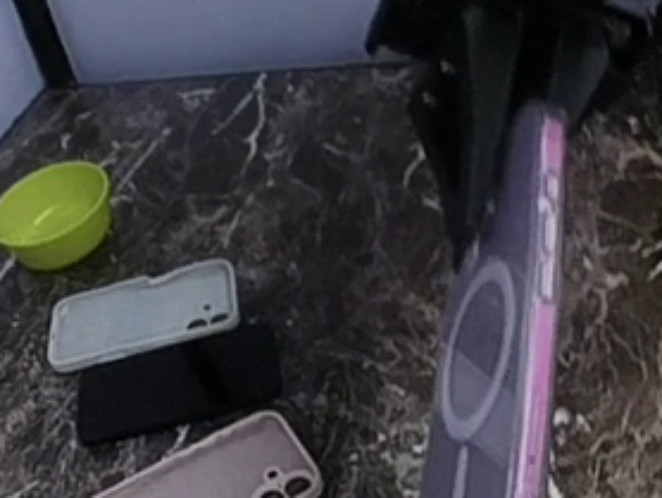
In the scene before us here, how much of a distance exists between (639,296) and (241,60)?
601 millimetres

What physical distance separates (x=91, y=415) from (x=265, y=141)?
33.1cm

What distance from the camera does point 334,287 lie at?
60.6cm

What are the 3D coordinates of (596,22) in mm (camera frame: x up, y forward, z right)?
(80, 275, 96)

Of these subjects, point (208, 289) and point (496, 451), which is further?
point (208, 289)

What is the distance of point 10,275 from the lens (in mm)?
693

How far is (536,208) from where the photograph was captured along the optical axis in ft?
0.731

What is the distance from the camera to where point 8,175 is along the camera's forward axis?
2.706 ft

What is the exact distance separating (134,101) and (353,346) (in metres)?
0.467

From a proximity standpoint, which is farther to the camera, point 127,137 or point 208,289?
point 127,137

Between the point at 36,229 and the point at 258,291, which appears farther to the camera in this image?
the point at 36,229

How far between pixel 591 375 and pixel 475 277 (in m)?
0.275

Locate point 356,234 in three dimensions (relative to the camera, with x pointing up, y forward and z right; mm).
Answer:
(11, 644, 20)

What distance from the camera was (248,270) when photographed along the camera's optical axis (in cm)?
63.6

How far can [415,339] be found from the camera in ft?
1.806

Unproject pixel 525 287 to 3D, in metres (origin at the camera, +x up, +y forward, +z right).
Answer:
(-0.011, 0.215, 0.052)

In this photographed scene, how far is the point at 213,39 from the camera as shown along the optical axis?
37.59 inches

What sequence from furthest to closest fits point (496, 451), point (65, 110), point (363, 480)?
point (65, 110) → point (363, 480) → point (496, 451)

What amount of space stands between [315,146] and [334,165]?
3.7 centimetres

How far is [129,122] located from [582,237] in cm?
49.6

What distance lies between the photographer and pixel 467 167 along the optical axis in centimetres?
26.2

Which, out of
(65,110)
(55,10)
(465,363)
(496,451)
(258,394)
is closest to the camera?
(496,451)

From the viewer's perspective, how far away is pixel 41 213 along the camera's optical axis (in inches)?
27.95
